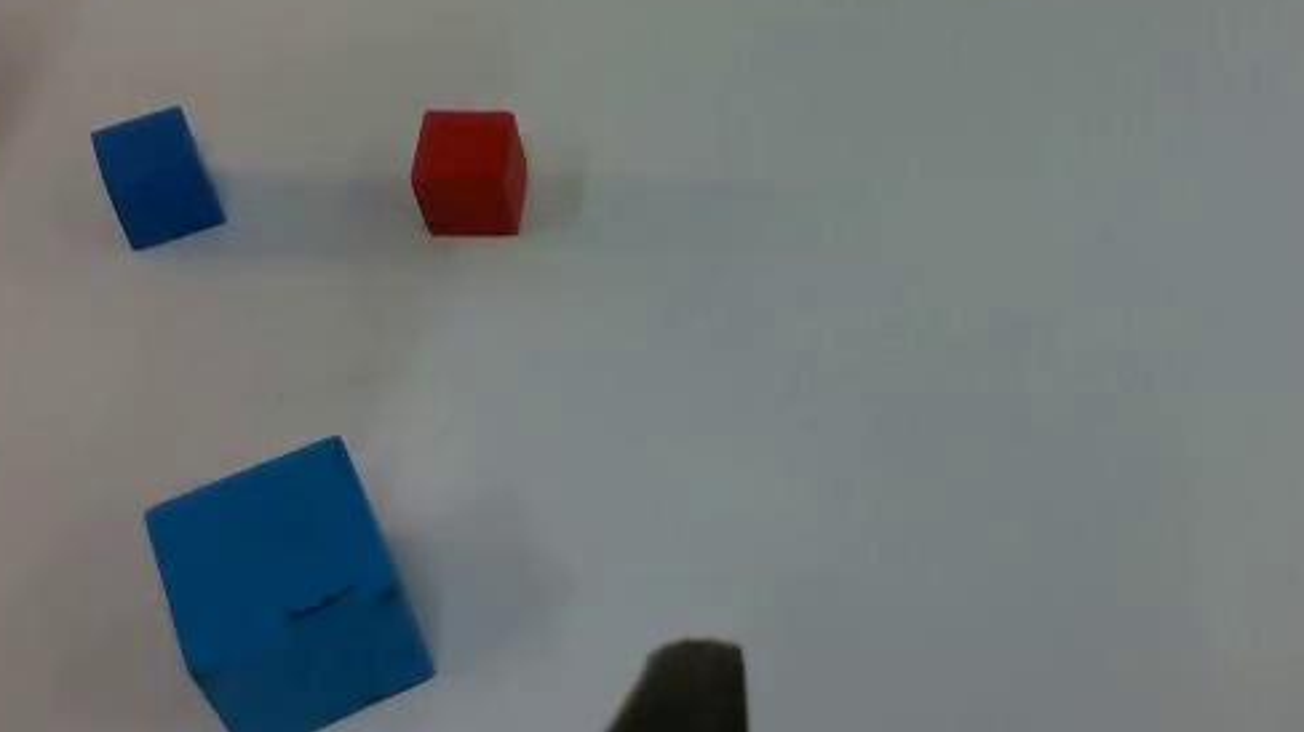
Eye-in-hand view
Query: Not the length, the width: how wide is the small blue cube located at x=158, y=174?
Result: 0.030 metres wide.
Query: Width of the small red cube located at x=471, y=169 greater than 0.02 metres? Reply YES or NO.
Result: YES
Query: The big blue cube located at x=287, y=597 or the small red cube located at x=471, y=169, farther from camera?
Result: My answer is the small red cube.
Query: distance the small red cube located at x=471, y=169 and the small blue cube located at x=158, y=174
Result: Best guess: 0.096 metres.
